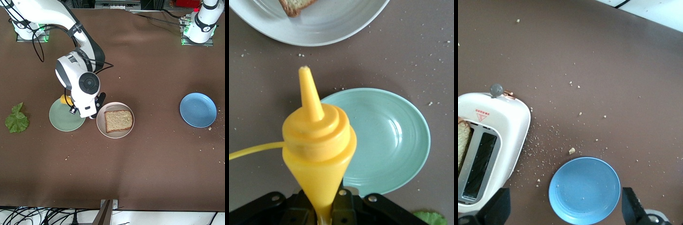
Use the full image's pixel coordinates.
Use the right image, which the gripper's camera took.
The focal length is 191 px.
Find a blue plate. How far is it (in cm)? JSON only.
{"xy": [584, 190], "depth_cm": 53.4}
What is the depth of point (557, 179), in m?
0.515
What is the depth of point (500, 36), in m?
0.466
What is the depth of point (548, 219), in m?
0.536
